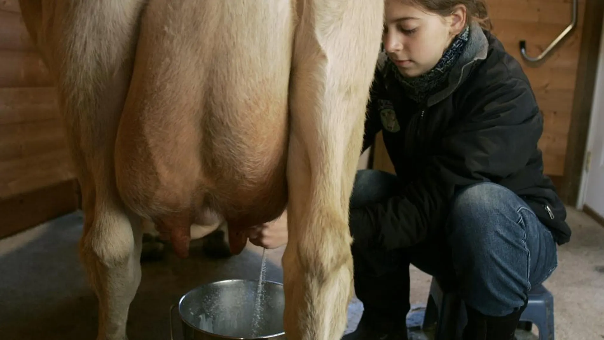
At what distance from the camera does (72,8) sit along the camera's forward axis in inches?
33.7

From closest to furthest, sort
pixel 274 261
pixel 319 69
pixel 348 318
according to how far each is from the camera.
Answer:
pixel 319 69
pixel 348 318
pixel 274 261

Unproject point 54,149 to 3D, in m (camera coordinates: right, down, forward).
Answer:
(-1.10, -0.09, 2.40)

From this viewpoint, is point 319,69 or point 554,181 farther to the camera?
point 554,181

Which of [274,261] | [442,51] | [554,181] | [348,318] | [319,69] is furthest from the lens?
[554,181]

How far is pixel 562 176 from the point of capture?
3.02 meters

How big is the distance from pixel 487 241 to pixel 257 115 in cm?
63

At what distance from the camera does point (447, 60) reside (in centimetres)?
130

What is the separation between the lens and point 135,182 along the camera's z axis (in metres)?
0.91

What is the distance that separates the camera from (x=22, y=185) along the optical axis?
2223mm

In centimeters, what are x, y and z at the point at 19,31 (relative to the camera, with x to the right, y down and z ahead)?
(-110, -54, 212)

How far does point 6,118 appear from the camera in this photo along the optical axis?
2.11 meters

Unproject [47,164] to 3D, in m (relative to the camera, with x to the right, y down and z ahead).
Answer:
(-1.11, -0.02, 2.37)

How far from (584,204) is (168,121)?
8.84 feet

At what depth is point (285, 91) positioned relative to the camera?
0.88 metres

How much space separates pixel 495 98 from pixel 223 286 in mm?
809

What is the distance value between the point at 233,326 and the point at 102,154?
0.66 meters

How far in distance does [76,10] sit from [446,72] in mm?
841

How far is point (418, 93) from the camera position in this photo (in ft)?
4.52

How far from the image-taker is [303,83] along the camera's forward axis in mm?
862

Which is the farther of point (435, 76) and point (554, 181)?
point (554, 181)

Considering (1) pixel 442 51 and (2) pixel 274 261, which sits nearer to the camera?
(1) pixel 442 51

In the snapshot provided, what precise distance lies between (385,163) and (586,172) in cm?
108
